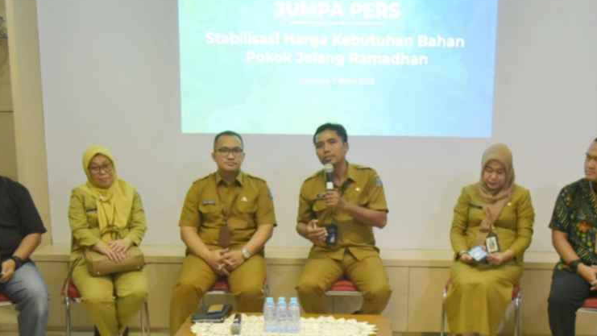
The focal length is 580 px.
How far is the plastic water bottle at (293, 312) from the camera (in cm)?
279.7
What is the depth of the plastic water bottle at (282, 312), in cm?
280.5
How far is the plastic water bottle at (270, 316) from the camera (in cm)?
282.0
